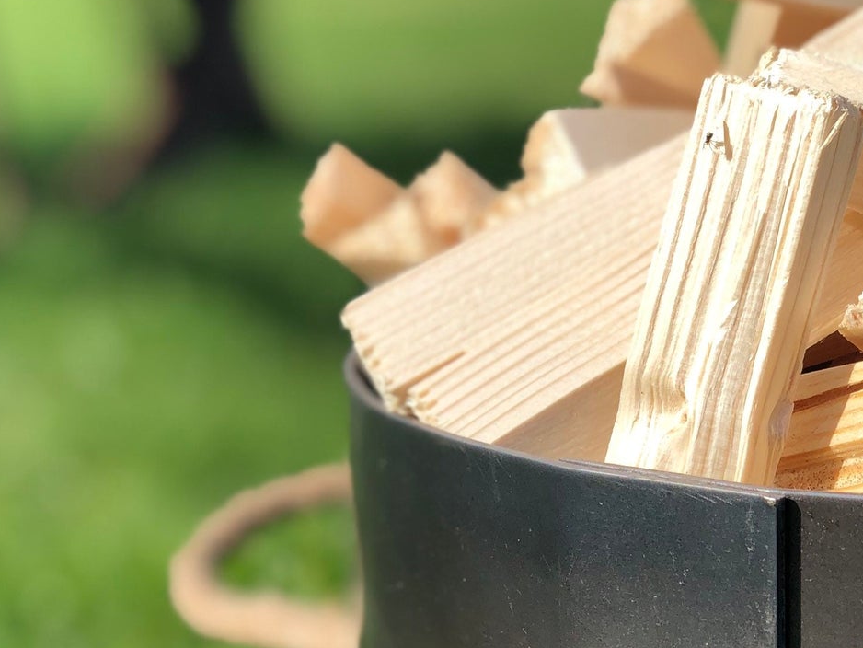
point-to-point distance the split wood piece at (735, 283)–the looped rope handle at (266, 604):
23 cm
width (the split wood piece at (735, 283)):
3 cm
